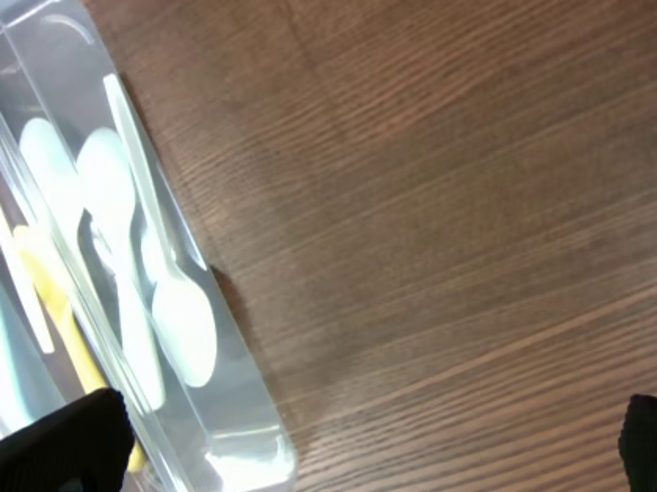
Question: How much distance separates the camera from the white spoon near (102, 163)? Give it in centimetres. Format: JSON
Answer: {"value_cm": 27.2}

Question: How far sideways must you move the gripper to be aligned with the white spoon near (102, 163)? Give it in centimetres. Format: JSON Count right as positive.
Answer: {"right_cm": -14.7}

